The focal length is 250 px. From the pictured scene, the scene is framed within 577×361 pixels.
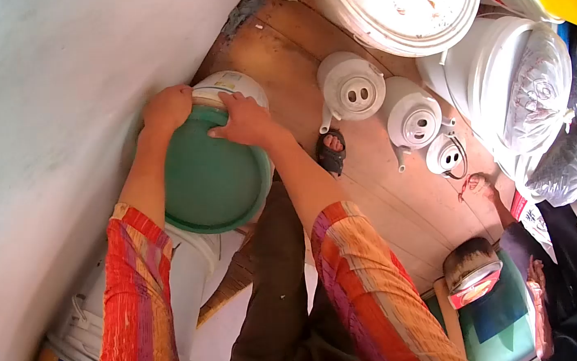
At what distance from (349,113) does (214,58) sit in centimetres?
43.7

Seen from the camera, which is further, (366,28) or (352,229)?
(366,28)

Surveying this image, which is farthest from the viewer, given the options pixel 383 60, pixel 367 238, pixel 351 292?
pixel 383 60

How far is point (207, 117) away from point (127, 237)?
24.8 cm

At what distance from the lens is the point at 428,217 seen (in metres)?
1.108

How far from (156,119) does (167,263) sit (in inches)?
8.45

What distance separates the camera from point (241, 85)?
60.5 cm

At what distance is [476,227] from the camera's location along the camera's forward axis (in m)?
1.125

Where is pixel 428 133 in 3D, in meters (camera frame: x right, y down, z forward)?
(0.392, -0.122, 0.610)

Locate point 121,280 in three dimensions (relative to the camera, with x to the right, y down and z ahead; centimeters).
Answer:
(-18.3, 11.6, 21.9)

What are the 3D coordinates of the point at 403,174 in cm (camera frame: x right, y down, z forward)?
(46.8, -1.7, 94.8)

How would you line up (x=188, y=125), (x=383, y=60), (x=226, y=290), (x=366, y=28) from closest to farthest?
1. (x=366, y=28)
2. (x=188, y=125)
3. (x=383, y=60)
4. (x=226, y=290)

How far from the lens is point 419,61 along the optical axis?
0.652 m

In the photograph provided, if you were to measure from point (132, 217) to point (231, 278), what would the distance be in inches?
25.83

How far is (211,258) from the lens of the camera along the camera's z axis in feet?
2.109

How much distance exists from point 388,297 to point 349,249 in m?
0.070

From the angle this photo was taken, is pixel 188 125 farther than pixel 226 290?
No

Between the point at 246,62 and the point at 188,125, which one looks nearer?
the point at 188,125

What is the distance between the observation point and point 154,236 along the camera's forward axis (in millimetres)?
282

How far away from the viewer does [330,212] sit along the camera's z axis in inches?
11.25

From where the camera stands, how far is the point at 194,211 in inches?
20.51

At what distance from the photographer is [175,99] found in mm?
376

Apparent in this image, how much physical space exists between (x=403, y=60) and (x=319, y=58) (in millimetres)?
286
